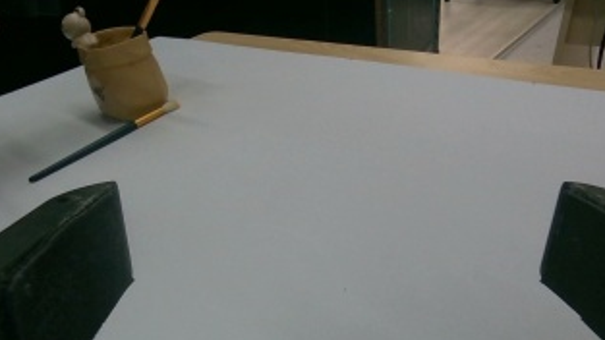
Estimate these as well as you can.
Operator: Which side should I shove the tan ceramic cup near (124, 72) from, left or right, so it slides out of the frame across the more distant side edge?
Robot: left
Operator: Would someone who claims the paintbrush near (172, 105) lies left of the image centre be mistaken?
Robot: no
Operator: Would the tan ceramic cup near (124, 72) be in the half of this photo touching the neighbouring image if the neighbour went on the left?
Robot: yes
